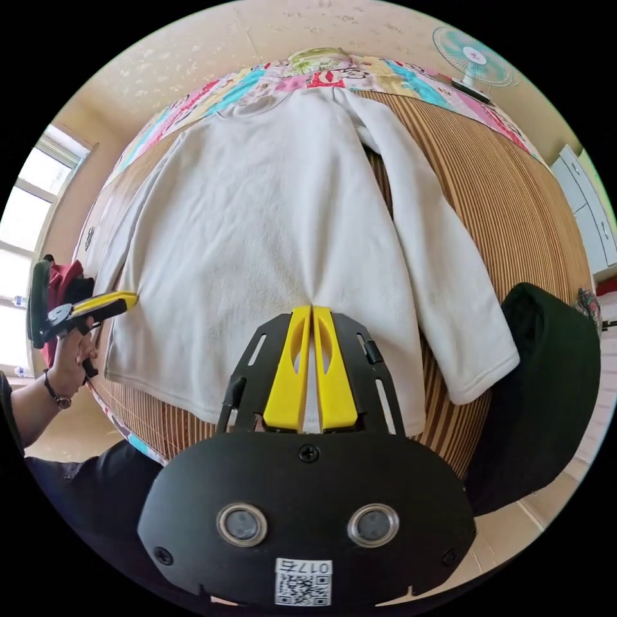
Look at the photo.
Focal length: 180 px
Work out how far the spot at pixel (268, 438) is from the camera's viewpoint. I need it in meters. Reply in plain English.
The spot at pixel (268, 438) is at a depth of 0.050 m.

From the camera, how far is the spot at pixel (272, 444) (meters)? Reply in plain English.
Measured from the camera, the spot at pixel (272, 444) is 0.048 m away.

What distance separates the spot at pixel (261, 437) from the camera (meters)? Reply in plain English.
Looking through the camera, the spot at pixel (261, 437) is about 0.050 m away.

